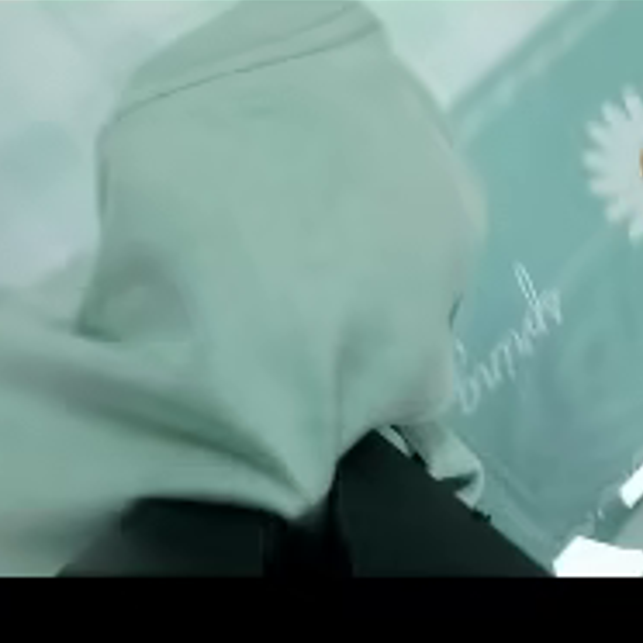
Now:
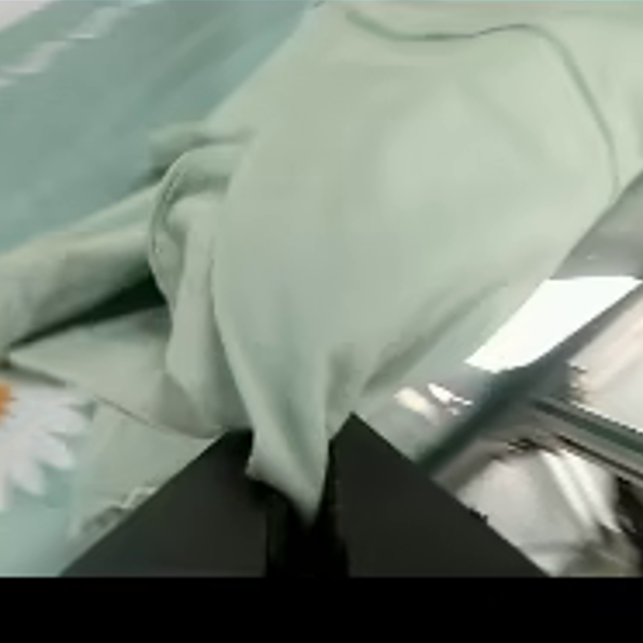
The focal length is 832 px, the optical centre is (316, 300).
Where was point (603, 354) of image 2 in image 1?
out of view
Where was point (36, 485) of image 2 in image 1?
out of view
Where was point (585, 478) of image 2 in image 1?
out of view
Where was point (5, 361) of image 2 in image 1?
out of view
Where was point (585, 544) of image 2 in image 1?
out of view
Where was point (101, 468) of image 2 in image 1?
out of view
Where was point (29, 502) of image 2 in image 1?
out of view
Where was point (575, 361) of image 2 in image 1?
out of view
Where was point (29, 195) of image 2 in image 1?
out of view
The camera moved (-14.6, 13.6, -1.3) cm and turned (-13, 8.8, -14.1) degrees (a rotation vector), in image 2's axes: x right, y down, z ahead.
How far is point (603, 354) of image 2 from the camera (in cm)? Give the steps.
Match in image 1: out of view, so can't triangulate
Depth ≈ 53.6 cm
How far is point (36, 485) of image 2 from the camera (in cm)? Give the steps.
Match in image 1: out of view, so can't triangulate
Depth ≈ 41.9 cm
